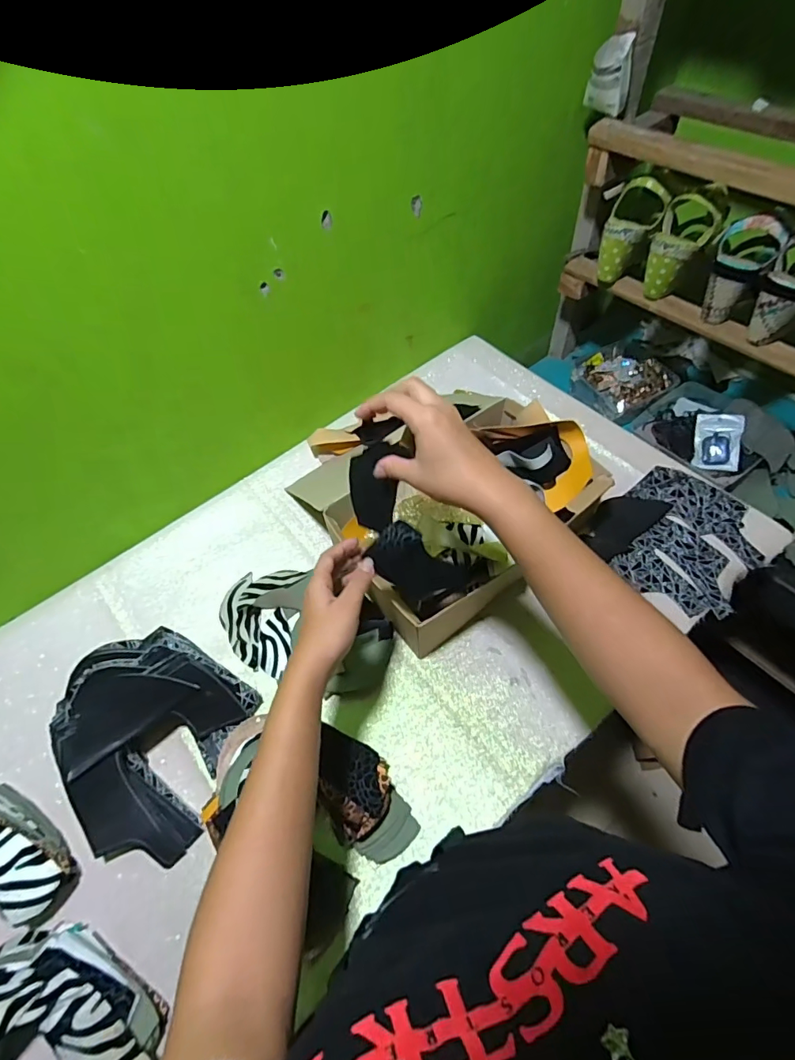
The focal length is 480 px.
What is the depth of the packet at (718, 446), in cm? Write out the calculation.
Opposite edges: (720, 413), (720, 472)
Actual size parallel to the image plane ≈ 10.2 cm
Size in pixels = 472 - 413 = 59 px
Depth = focal length × actual size / size in pixels = 480 × 10.2 / 59 = 83.0 cm
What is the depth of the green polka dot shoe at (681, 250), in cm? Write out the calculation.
Opposite edges: (715, 203), (643, 295)
Actual size parallel to the image plane ≈ 17.6 cm
Size in pixels = √((715 - 643)² + (295 - 203)²) = 117 px
Depth = focal length × actual size / size in pixels = 480 × 17.6 / 117 = 72.2 cm
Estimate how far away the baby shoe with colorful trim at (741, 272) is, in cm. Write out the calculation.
Opposite edges: (781, 222), (701, 317)
Actual size parallel to the image plane ≈ 17.7 cm
Size in pixels = √((781 - 701)² + (317 - 222)²) = 124 px
Depth = focal length × actual size / size in pixels = 480 × 17.7 / 124 = 68.5 cm
